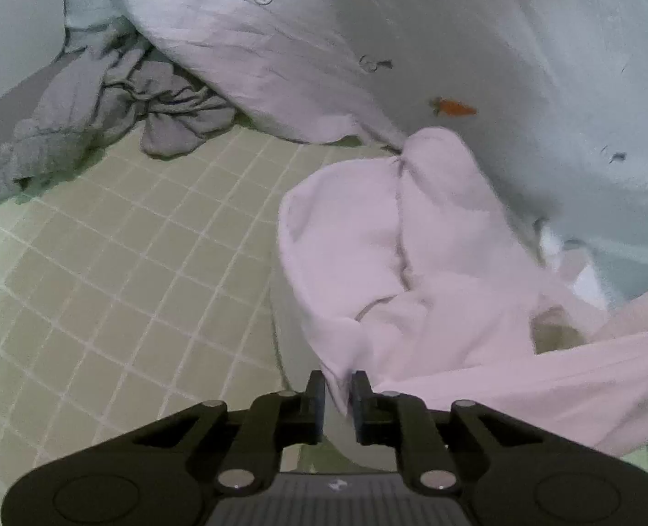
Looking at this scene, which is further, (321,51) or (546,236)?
(546,236)

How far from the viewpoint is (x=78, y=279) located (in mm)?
233

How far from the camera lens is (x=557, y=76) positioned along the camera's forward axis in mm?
356

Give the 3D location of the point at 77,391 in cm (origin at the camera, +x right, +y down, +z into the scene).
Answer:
(-17.7, 8.5, 18.6)

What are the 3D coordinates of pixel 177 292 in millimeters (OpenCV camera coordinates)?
(-123, 22, 271)

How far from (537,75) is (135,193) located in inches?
20.73

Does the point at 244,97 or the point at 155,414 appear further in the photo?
the point at 244,97

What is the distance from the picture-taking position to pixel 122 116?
0.326m

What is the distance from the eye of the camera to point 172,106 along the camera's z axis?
354 millimetres

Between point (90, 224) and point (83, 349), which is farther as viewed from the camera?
point (90, 224)

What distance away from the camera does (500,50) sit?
0.360m

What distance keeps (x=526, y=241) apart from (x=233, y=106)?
518 mm

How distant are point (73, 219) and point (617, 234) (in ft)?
2.772

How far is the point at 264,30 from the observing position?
1.261 feet

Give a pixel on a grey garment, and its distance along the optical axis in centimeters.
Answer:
[108, 103], 29.3 centimeters

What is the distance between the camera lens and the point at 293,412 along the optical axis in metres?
0.096

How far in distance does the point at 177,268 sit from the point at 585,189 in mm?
625

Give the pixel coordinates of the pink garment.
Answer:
[411,259]

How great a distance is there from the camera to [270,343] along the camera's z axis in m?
0.288
